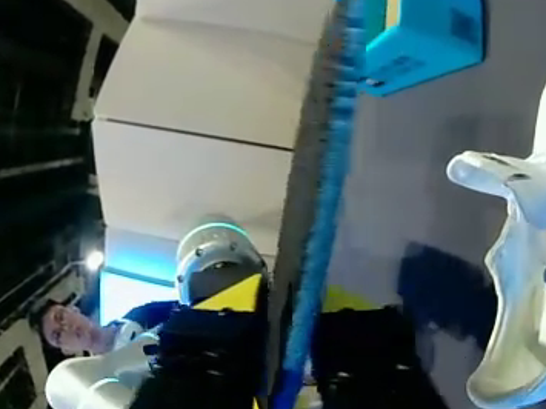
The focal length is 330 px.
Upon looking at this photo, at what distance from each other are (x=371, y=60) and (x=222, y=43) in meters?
1.49

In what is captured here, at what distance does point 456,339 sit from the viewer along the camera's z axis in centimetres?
35.0

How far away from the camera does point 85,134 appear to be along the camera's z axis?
16.825ft

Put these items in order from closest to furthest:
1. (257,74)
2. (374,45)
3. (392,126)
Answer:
(374,45), (392,126), (257,74)

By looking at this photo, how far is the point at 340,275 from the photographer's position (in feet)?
2.66

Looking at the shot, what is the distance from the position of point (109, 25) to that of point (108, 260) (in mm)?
4679

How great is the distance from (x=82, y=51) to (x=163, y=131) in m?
4.34

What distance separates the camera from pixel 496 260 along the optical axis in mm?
191

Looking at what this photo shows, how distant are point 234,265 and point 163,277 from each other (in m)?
1.84

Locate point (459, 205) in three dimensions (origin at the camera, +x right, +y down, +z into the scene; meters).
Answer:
(0.252, 0.008, 0.391)

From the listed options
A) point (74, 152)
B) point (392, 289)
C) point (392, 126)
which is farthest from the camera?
point (74, 152)

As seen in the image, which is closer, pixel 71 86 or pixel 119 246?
pixel 119 246

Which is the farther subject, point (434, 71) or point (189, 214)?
point (189, 214)

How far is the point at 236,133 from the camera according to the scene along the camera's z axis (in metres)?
1.62

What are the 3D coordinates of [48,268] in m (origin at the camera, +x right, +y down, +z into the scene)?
(-4.137, 1.333, 4.891)

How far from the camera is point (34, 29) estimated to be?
10.273 ft

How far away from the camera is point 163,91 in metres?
1.60

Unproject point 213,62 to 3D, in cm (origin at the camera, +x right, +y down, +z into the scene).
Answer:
(-34.4, -78.4, 166.2)

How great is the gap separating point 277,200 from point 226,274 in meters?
1.55

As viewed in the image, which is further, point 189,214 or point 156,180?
point 189,214

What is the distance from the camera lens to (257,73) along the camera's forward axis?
167.9 centimetres

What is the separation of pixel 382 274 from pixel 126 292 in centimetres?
178.6

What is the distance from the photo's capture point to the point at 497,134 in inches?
12.62
